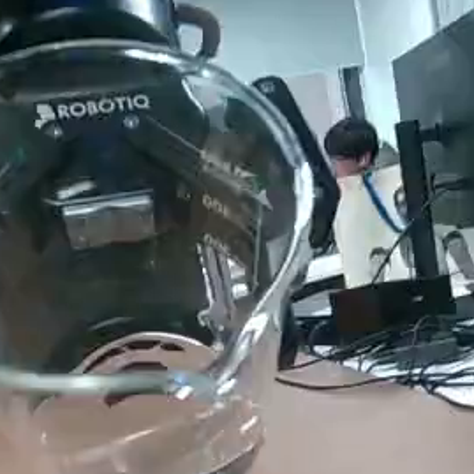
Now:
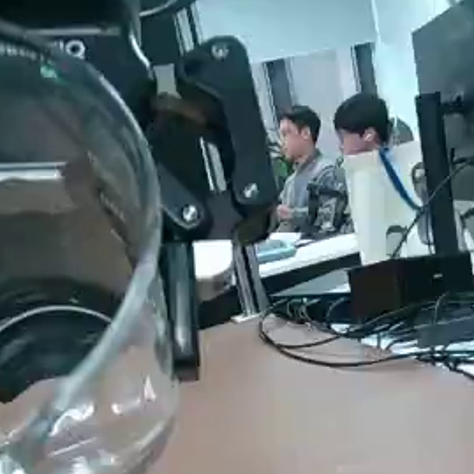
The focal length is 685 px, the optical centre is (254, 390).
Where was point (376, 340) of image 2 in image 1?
[357, 363]
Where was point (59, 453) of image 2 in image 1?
moved
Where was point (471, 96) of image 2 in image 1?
[449, 123]
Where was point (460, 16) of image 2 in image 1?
[439, 45]
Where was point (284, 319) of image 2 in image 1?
hidden
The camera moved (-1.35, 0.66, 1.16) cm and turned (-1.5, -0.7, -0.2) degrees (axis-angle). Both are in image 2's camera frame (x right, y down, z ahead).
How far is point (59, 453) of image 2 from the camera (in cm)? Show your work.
Same point in image 1: it moved, so can't triangulate
Estimated depth ≈ 17.0 cm
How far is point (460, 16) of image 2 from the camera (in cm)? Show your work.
Same point in image 1: (439, 45)
Lens distortion: small
Without the rotation = (439, 45) rotated by (1.5, 0.7, 0.2) degrees = (452, 22)
Parallax in x = 452 - 460 = -8 px, too small to triangulate
Estimated depth ≈ 107.3 cm
